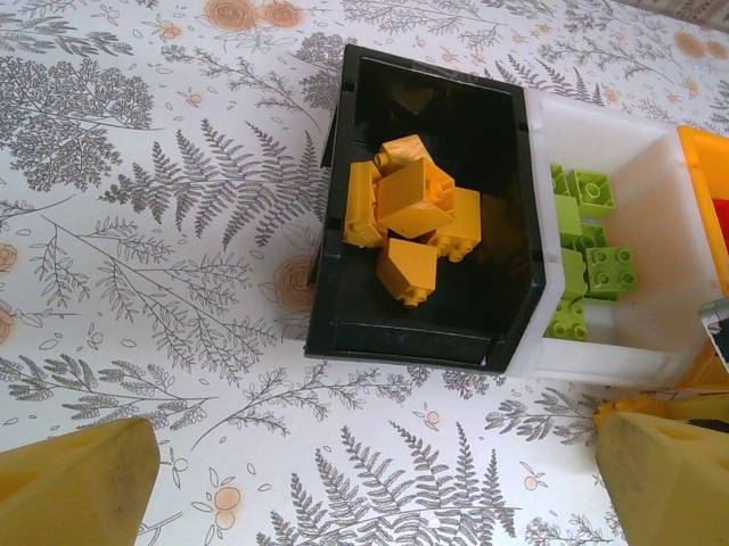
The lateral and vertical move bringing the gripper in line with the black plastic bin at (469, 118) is 7 centimeters to the right and 4 centimeters up.
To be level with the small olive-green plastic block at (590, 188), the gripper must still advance 28 centimeters.
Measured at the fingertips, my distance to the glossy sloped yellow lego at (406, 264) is 18 centimeters.
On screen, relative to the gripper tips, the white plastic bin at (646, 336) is higher.
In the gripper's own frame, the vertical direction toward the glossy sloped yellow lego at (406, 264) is down.
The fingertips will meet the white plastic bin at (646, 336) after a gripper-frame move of 19 centimeters to the right, 10 centimeters down and 19 centimeters forward.
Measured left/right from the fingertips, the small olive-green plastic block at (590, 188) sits 17 centimeters to the right.
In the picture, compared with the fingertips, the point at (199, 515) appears lower.
